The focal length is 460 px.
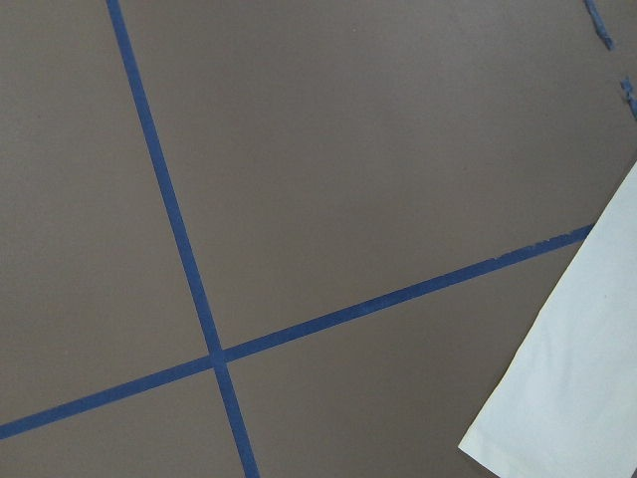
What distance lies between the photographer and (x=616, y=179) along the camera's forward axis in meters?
0.387

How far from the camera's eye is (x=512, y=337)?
14.33 inches

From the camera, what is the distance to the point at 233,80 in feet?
1.265

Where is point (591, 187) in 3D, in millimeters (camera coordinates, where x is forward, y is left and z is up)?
(385, -227, 45)

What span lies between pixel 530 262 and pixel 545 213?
0.141 feet

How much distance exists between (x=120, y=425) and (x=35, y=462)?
0.066 metres

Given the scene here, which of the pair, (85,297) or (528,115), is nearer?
(85,297)

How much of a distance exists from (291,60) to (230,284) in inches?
7.63

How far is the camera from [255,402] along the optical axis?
1.144ft

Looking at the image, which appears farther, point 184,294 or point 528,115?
point 528,115

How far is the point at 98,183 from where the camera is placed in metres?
0.368

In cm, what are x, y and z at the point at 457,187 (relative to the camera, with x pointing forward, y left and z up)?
(38.0, -11.4, 4.4)

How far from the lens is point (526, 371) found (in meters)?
0.360

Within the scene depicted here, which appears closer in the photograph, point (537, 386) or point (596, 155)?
point (537, 386)

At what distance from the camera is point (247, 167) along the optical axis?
14.77 inches

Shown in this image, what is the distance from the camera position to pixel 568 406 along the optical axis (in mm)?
357

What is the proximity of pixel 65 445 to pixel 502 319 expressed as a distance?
0.344m

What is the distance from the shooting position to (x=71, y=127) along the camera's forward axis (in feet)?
1.227

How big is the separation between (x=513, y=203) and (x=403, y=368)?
16.2cm

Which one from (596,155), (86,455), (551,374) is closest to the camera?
(86,455)

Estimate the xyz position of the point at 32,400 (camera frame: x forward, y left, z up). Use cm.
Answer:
(34.2, 21.3, -11.8)

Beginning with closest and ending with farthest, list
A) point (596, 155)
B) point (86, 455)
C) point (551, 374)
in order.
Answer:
point (86, 455) → point (551, 374) → point (596, 155)

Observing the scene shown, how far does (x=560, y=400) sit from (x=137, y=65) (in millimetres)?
433
